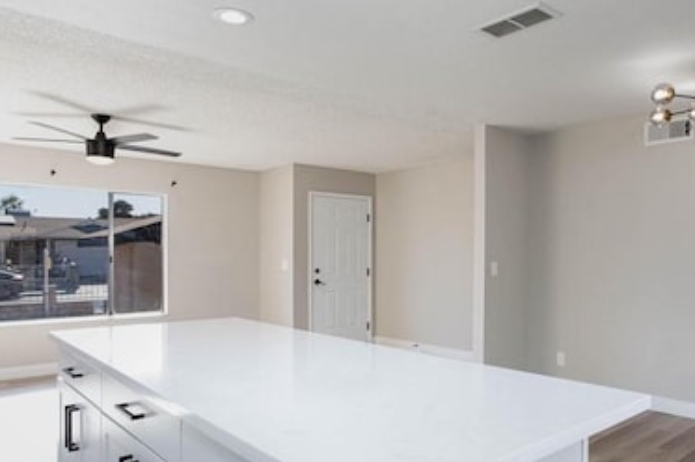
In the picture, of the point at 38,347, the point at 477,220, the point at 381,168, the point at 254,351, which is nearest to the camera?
the point at 254,351

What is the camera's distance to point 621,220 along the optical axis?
4.25 metres

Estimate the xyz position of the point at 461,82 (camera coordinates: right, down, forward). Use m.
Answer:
(0.78, -0.99, 3.54)

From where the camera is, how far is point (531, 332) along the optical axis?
15.9 ft

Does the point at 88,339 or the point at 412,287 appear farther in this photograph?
the point at 412,287

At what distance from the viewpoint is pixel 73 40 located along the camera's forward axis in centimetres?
314

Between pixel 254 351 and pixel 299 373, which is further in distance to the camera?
pixel 254 351

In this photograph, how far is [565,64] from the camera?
310 cm

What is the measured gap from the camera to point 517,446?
98 centimetres

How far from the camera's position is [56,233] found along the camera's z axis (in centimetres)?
634

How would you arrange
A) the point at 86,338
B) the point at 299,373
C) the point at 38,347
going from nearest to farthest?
the point at 299,373
the point at 86,338
the point at 38,347

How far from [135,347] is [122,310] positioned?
4837 millimetres

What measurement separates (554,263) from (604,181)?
2.84 feet

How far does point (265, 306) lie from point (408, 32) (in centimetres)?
517

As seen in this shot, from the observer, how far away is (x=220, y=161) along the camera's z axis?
6.79m

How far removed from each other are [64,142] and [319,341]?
4318 millimetres

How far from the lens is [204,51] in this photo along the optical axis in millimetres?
3206

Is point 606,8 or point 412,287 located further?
point 412,287

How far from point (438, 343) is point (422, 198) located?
73.4 inches

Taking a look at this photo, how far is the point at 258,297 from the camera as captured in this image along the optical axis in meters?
7.44

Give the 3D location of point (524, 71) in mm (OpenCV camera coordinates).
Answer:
(1123, -997, 3261)

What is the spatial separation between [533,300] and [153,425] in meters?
4.02

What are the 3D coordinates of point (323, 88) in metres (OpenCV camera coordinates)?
(-0.14, -0.99, 3.82)
